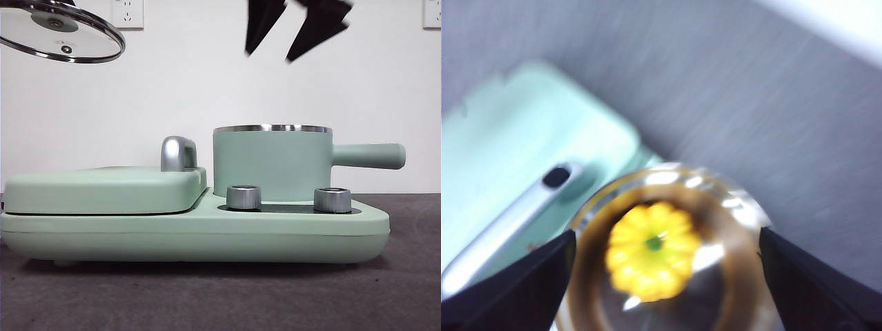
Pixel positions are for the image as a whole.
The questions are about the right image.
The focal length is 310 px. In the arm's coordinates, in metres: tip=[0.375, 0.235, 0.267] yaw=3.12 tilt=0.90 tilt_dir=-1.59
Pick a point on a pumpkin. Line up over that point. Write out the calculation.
Pumpkin: pixel (652, 249)
Going straight down, the gripper lands at: (666, 292)
Error right in the picture ~ -0.012 m
Error up in the picture ~ 0.031 m
Picture right, in the arm's axes = (cos(yaw), sin(yaw)) = (cos(3.12), sin(3.12)) = (-1.000, 0.022)
Picture up, in the arm's axes = (-sin(yaw), cos(yaw)) = (-0.022, -1.000)
Move = error right * picture right + error up * picture up = -0.012 * (-1.000, 0.022) + 0.031 * (-0.022, -1.000) = (0.011, -0.031) m
Target = tip + move = (0.375, 0.235) + (0.011, -0.031) = (0.386, 0.204) m
Length of the move = sqrt(0.011**2 + (-0.031)**2) = 0.033 m
Lined up before moving (within 0.02 m)? 0.033 >= 0.02, so no
